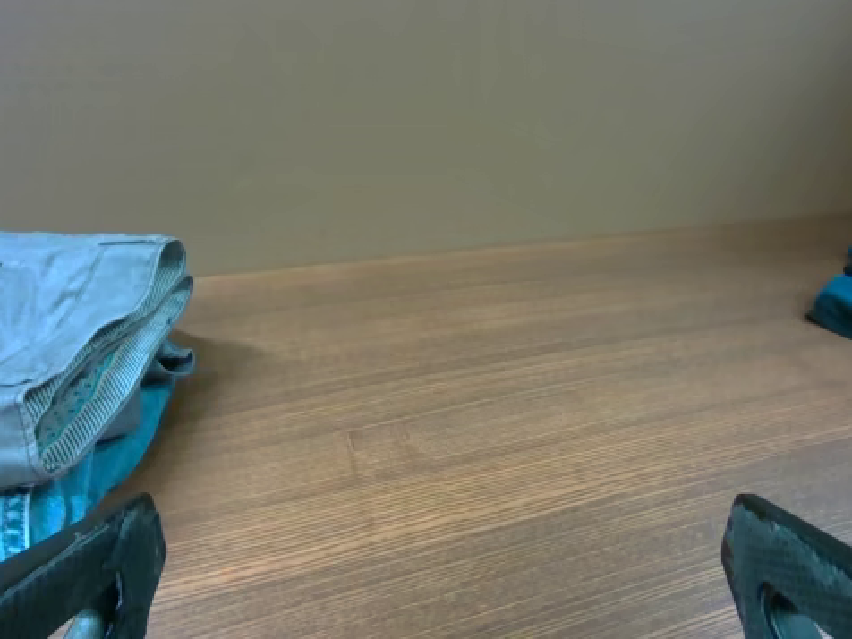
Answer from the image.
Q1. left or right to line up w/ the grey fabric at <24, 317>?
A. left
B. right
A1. A.

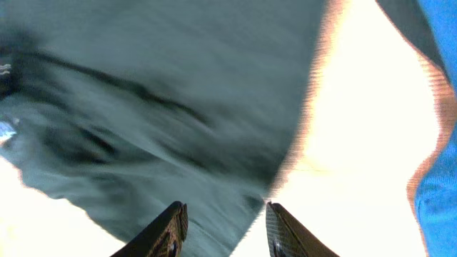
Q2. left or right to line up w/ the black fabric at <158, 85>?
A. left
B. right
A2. A.

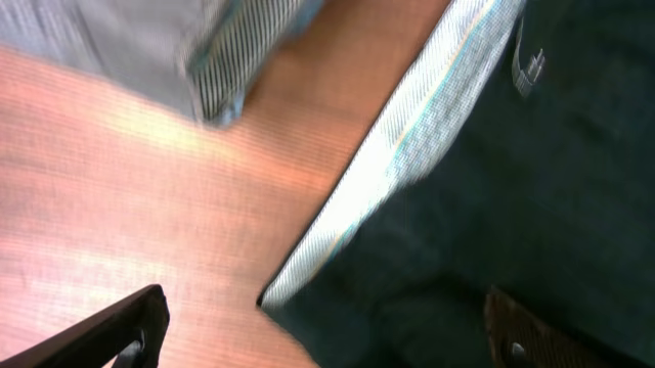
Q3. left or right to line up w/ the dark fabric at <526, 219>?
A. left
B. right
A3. B.

